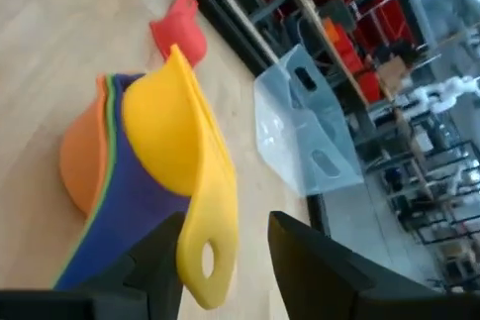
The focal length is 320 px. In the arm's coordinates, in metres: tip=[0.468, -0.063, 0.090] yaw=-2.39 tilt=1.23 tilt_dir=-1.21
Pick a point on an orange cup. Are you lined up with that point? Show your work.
Orange cup: pixel (85, 141)
Spot straight below the gripper: (226, 224)
Error right in the picture ≈ -0.033 m
Error up in the picture ≈ 0.053 m
Picture right, in the arm's axes = (cos(yaw), sin(yaw)) = (cos(-2.39), sin(-2.39)) = (-0.731, -0.683)
Picture up, in the arm's axes = (-sin(yaw), cos(yaw)) = (0.683, -0.731)
Move = error right × picture right + error up × picture up = -0.033 × (-0.731, -0.683) + 0.053 × (0.683, -0.731) = (0.060, -0.016) m
Target = tip + move = (0.468, -0.063) + (0.060, -0.016) = (0.528, -0.079) m
Length of the move = √(0.060² + (-0.016)²) = 0.062 m
Lined up (within 0.02 m)? 0.062 ≥ 0.02, so no
